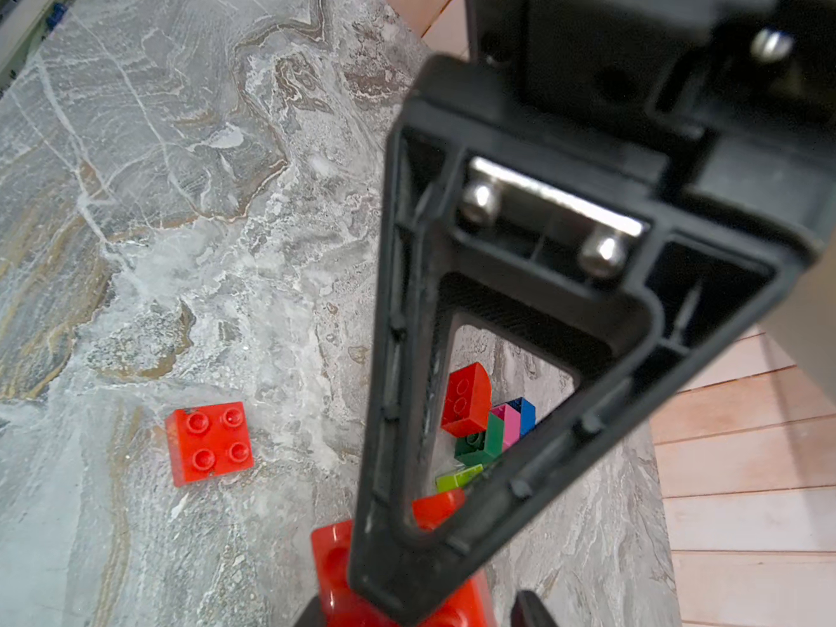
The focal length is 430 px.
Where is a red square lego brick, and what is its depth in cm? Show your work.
Position in the image: (207, 432)
Endpoints: (202, 407), (214, 475)
Size in pixels = √((214 − 202)² + (475 − 407)²) = 69 px
Real size ≈ 3.1 cm
Distance = focal length × real size / size in pixels = 430 × 3.1 / 69 = 19.3 cm
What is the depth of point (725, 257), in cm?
6.2
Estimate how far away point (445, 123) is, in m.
0.070
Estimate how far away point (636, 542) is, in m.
0.485
